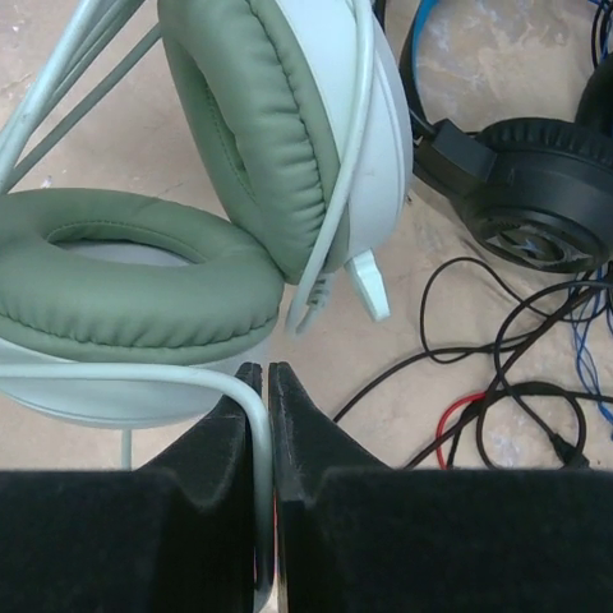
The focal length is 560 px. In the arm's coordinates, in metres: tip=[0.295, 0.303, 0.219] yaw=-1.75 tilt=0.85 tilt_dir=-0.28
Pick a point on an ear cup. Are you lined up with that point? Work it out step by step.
Ear cup: at (239, 69)
Where the gripper would land if lowered straight down: (232, 322)
Error right in the image: about -0.007 m
Error up in the image: about 0.076 m
Image right, in the arm's axes = (cos(yaw), sin(yaw)) = (cos(-1.75), sin(-1.75)) = (-0.178, -0.984)
Image up, in the arm's axes = (-sin(yaw), cos(yaw)) = (0.984, -0.178)
Move = error right * image right + error up * image up = -0.007 * (-0.178, -0.984) + 0.076 * (0.984, -0.178) = (0.076, -0.007) m
Goal = tip + move = (0.295, 0.303) + (0.076, -0.007) = (0.371, 0.296) m
Distance to move = sqrt(0.076^2 + (-0.007)^2) = 0.076 m
Lined up (within 0.02 m)? 0.076 >= 0.02, so no
